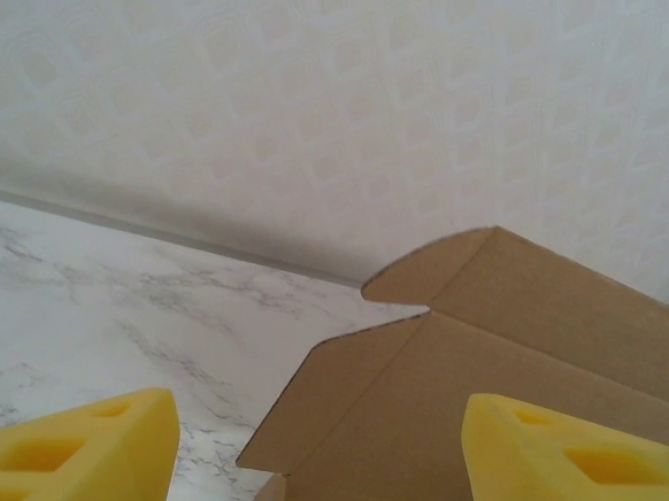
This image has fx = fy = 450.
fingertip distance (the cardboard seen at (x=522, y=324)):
5.0 inches
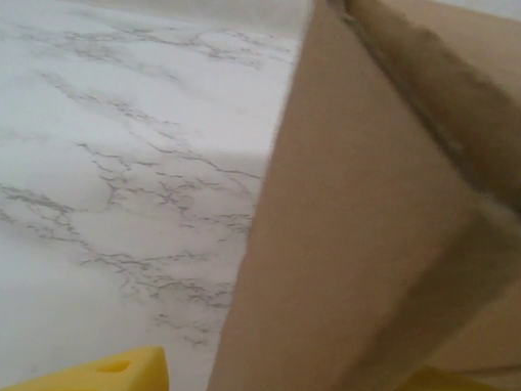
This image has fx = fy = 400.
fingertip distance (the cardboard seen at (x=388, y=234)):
2.3 inches
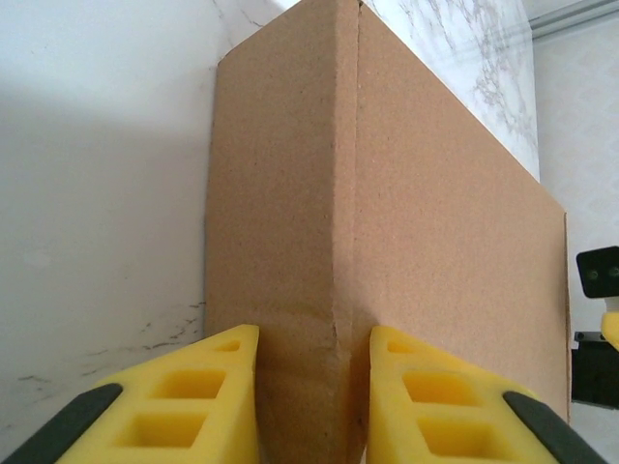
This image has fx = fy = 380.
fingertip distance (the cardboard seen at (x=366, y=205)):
1.5 inches
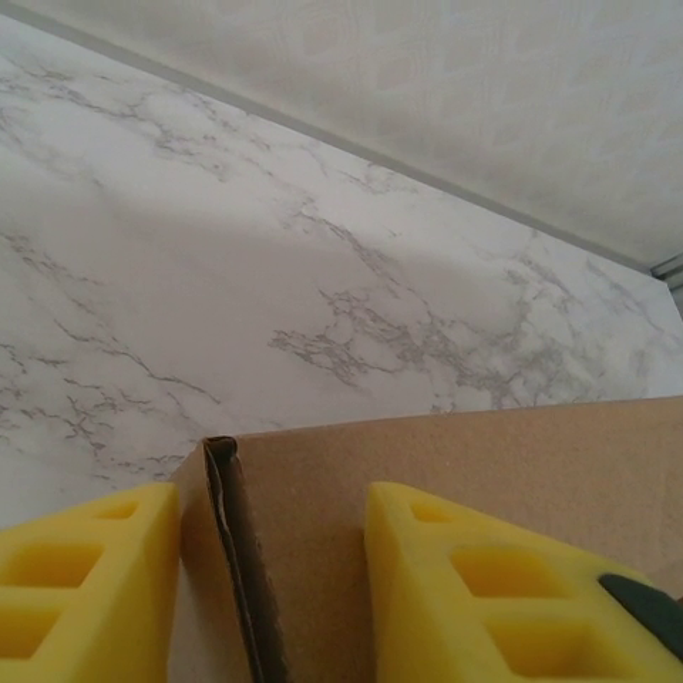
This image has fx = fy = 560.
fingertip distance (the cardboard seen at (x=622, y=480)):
3.9 inches
